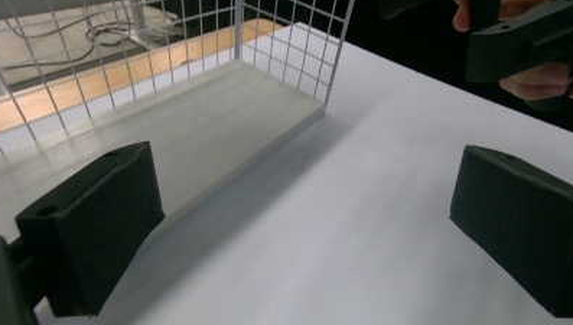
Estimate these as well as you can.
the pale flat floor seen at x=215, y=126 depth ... 32.8 centimeters
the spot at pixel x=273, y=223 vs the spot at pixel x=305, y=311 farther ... The spot at pixel x=273, y=223
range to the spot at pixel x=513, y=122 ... 44.7 centimeters
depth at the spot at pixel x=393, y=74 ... 51.3 centimeters
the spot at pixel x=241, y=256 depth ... 24.3 centimeters
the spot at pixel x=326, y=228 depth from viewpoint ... 27.3 centimeters
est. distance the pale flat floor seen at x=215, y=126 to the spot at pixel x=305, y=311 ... 19.9 centimeters
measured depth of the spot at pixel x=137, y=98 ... 34.6 centimeters
